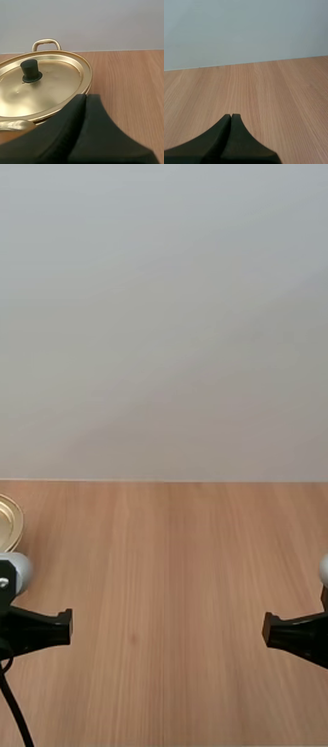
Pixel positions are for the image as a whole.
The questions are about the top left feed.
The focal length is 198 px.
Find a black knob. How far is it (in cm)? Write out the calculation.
Pixel: (30, 70)
Edge pixels: (29, 59), (33, 82)
Apparent size = √((33 - 29)² + (82 - 59)²) = 23 px
Actual size ≈ 3.1 cm
Distance from the camera = focal length · actual size / apparent size = 198 · 3.1 / 23 = 26.7 cm
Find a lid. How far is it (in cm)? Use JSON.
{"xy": [49, 89], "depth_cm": 25.3}
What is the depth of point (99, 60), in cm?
46.5
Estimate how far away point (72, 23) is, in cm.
47.3
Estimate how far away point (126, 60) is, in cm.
45.6
